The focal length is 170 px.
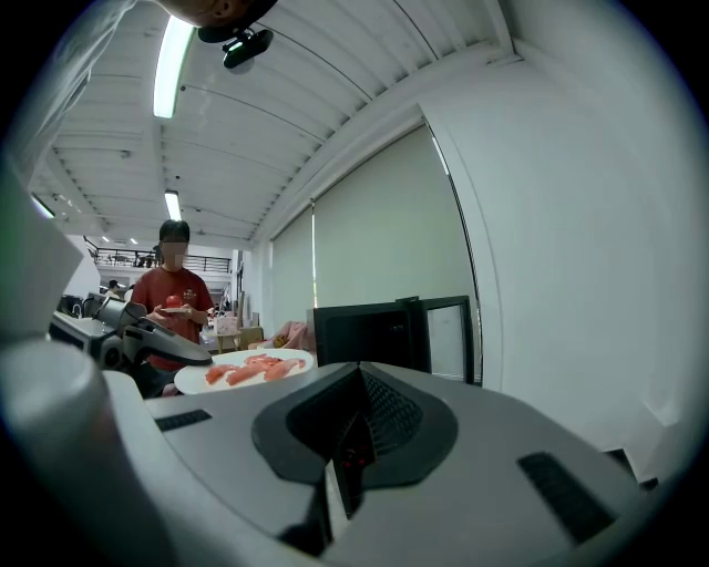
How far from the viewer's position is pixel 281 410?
0.051 metres

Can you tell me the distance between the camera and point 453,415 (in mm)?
46

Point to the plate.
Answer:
(193, 379)

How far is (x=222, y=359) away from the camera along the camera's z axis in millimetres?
177
